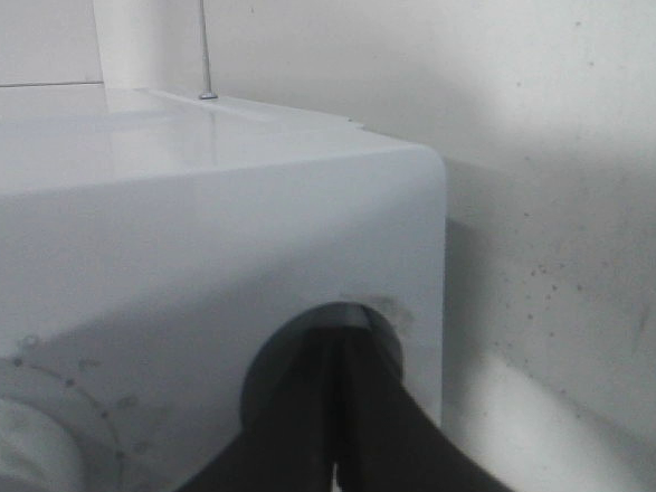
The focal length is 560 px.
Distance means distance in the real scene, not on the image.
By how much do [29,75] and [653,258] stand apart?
855 millimetres

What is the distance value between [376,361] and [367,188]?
0.104ft

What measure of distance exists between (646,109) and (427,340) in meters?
0.058

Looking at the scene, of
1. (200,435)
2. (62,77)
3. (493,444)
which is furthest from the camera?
(62,77)

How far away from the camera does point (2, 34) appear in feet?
2.447

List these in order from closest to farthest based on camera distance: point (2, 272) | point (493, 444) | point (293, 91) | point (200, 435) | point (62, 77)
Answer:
point (2, 272)
point (200, 435)
point (493, 444)
point (293, 91)
point (62, 77)

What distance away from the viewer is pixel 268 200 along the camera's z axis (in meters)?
0.094

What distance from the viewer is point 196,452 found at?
0.099 meters

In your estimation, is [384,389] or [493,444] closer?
[384,389]

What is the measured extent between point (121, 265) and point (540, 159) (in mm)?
80

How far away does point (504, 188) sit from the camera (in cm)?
12.1

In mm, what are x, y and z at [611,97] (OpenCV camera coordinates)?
(48, -25, 94)

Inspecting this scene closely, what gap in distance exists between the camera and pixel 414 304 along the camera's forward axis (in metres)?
0.113

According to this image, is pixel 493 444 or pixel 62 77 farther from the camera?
pixel 62 77

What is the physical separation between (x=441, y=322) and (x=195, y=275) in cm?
5.4

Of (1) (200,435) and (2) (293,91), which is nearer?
(1) (200,435)

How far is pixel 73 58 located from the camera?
0.791 metres

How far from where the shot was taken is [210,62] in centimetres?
32.9

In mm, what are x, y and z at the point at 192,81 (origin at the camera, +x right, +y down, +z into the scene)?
(-92, -112, 376)

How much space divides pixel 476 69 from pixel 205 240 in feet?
0.239

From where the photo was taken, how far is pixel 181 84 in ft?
1.338

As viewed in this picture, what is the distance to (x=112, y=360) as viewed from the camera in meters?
0.089

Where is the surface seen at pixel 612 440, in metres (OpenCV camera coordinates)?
(0.053, 0.036, 0.106)
